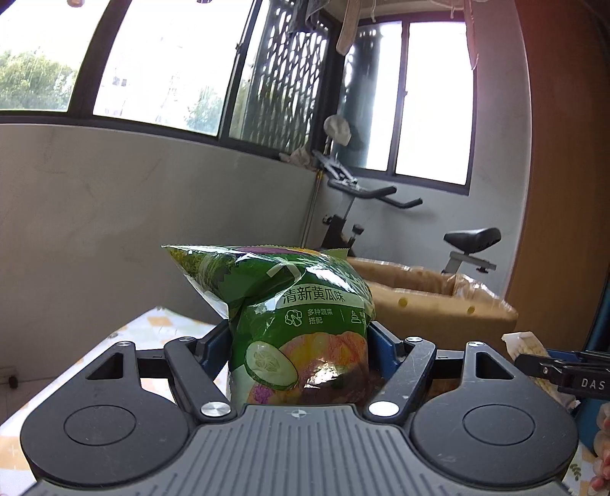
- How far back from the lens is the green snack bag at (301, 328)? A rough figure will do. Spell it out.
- One hundred one millimetres.
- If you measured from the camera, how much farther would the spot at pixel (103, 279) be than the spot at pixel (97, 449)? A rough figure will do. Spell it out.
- Eight hundred eighty-two millimetres.
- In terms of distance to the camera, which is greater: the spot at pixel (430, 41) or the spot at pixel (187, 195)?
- The spot at pixel (430, 41).
